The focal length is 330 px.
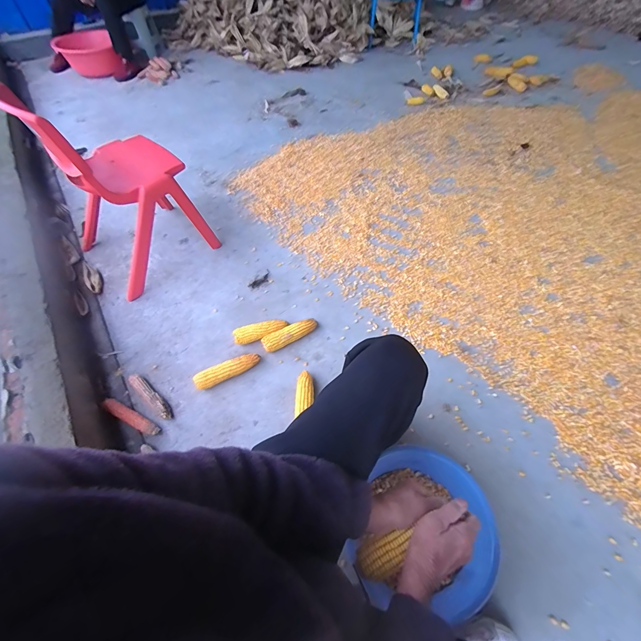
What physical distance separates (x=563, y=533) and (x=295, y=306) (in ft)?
3.228

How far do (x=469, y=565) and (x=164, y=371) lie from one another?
97.1cm

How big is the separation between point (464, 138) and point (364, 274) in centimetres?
137.5

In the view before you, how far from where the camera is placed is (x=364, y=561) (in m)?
0.485

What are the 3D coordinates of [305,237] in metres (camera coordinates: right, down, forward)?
(-0.064, -0.365, 1.440)

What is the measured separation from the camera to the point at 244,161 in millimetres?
1924

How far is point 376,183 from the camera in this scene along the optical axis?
170.9 centimetres

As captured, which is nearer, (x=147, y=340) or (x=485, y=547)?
(x=485, y=547)

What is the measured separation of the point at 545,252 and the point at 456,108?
1.549 m

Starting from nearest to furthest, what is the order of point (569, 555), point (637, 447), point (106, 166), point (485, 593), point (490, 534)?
1. point (485, 593)
2. point (490, 534)
3. point (569, 555)
4. point (637, 447)
5. point (106, 166)

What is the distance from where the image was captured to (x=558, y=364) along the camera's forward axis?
1056mm

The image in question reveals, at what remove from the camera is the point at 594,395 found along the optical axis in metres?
0.993

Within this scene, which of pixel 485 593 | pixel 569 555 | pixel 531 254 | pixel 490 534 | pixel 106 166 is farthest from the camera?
pixel 531 254

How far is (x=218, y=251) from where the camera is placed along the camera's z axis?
1.427 m

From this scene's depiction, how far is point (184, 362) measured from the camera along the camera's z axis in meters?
1.081

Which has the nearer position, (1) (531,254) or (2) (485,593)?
(2) (485,593)

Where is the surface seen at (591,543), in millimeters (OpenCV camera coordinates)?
(646, 532, 780)

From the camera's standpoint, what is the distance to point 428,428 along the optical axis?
0.932 meters

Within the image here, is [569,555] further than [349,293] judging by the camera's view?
No

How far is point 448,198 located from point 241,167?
116.4 centimetres

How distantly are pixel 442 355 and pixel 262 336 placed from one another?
0.596m

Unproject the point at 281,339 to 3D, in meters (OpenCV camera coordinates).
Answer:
(-0.126, 0.062, 1.068)

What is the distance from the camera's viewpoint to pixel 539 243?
1.407 m
